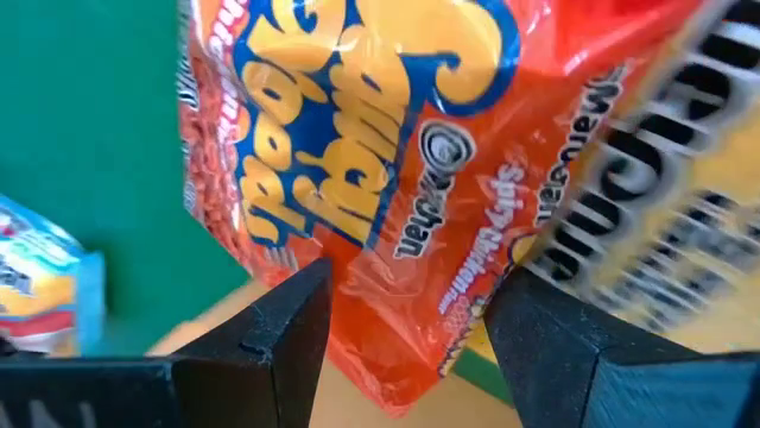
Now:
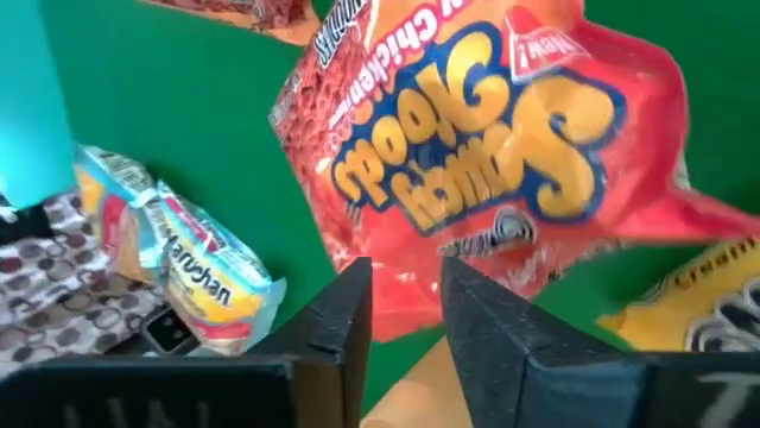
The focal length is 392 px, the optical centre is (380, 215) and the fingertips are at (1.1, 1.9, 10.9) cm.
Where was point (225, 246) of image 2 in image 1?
[26, 229]
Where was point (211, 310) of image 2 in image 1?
[12, 303]
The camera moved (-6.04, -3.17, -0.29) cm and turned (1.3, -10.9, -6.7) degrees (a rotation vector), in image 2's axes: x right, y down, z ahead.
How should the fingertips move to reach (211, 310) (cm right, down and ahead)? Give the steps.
In image 1: (12, 303)
Lens distortion: small
Corrected for the turn = (12, 303) rotated by (-1.3, 10.9, 6.7) degrees = (124, 266)
Disparity in x = 124 - 211 = -87 px
Pixels from centre = 124 - 380 = -256 px
Depth = (focal length · move right - pixels from centre · move ahead) / disparity = (392 · (-6.04) - (-256) · (-0.29)) / (-87) = (-2367.68 - 74.24) / (-87) = -2441.92 / (-87) = 28.1 cm
Right of the camera = (x - centre x) · depth / focal length = (211 - 380) · 28.1 / 392 = -12.1 cm
Down from the camera = (y - centre y) · depth / focal length = (310 - 215) · 28.1 / 392 = 6.8 cm
From the fingertips = (right, down, depth) - fingertips = (-12.1, 6.8, 28.1) - (1.1, 1.9, 10.9) = (-13.2, 4.9, 17.2) cm
Would the fingertips close on that exact spot? no
